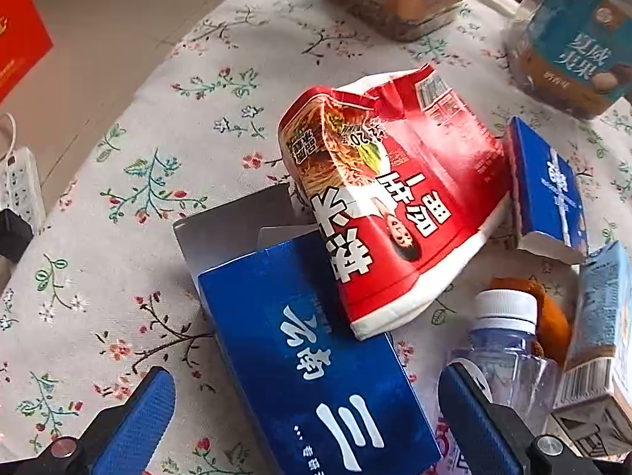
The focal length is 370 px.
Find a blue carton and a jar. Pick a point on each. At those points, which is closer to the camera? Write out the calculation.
Blue carton: at (332, 405), depth ≈ 12.2 cm
Jar: at (572, 39), depth ≈ 16.5 cm
Compare the depths: 12.2 < 16.5
Closer: blue carton
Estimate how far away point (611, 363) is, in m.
0.114
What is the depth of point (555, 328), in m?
0.160
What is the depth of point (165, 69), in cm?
20.4
